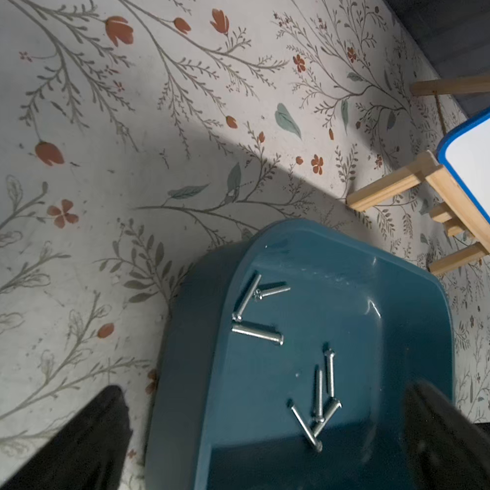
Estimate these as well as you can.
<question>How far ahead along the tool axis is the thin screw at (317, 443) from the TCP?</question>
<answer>Around 0.077 metres</answer>
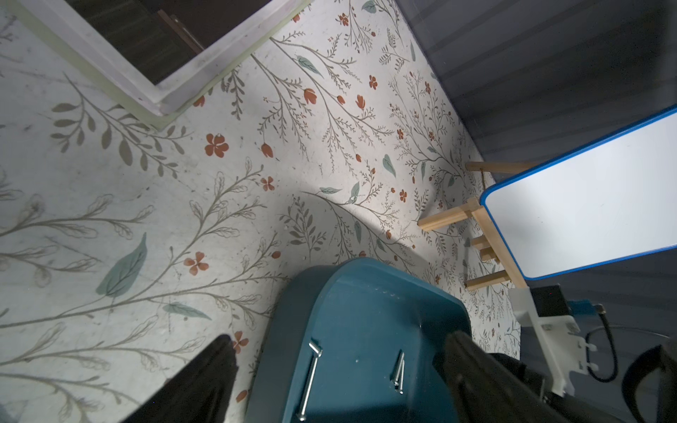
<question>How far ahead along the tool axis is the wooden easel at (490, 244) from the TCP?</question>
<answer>Around 0.193 metres</answer>
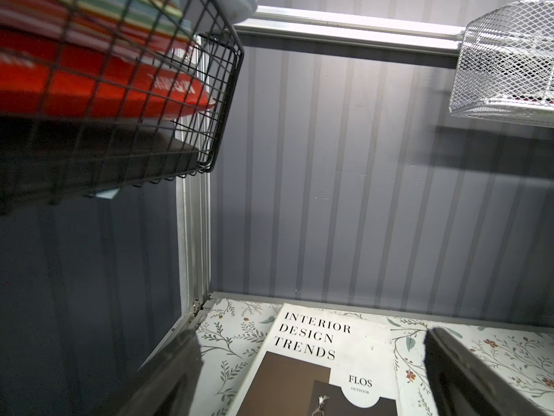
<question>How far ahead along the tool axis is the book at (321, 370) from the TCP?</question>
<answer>Around 0.102 metres</answer>
